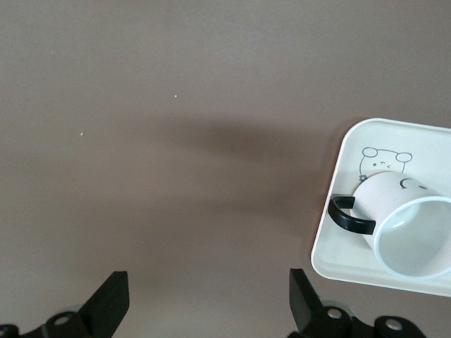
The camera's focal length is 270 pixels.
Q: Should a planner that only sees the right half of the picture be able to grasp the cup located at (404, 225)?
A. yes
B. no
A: A
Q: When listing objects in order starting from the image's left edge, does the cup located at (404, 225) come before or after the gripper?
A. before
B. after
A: B
